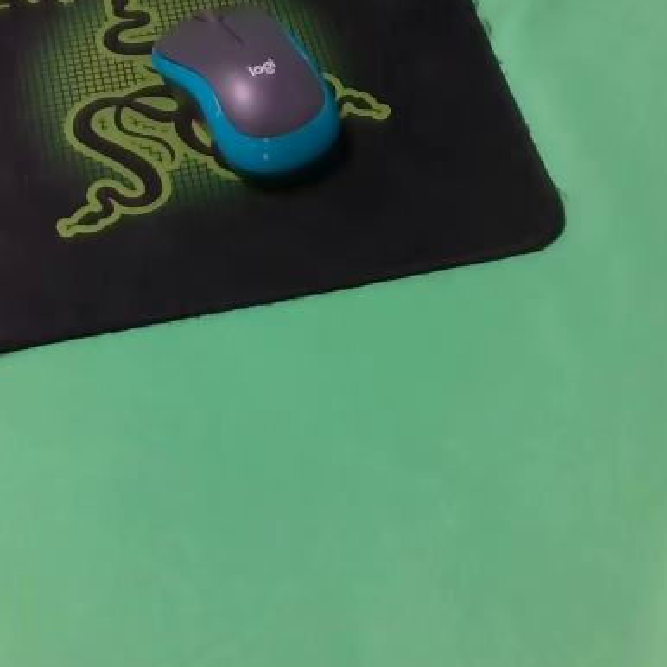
Hey, how wide's the mouse in millimeters? Digits only.
51
